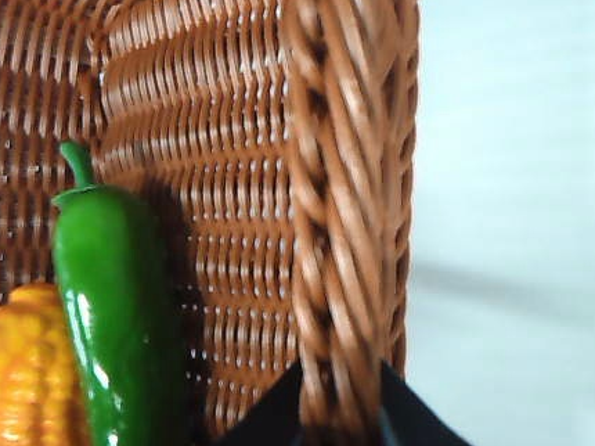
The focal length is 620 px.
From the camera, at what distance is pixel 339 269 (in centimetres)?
9.9

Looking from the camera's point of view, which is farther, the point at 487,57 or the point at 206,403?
the point at 487,57

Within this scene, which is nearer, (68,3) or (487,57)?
(68,3)

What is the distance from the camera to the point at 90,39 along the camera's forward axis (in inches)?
9.40

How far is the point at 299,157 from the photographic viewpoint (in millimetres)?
102

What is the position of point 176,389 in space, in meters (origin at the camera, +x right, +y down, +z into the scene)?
(-0.037, 0.051, 0.192)

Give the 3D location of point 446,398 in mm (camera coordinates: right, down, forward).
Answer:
(61, 72, 249)

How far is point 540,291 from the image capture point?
23.5cm

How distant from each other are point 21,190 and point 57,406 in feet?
0.286

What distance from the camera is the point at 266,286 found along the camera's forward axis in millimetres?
178

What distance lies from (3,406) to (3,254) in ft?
0.223

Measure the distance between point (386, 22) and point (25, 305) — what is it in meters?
0.145

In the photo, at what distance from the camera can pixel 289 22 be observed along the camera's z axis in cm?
10.3

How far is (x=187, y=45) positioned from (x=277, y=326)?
3.79 inches

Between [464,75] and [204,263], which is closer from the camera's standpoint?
[204,263]

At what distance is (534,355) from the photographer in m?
0.231

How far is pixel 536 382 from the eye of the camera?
0.750 ft

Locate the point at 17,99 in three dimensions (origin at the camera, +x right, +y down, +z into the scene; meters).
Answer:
(-0.100, -0.044, 0.234)

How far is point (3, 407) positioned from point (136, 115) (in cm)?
10.3

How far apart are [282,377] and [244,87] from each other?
10.1 centimetres

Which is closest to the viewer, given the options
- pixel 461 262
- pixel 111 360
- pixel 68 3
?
pixel 111 360

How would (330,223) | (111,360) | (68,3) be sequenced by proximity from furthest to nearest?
(68,3), (111,360), (330,223)

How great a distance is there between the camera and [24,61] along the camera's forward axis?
9.19 inches
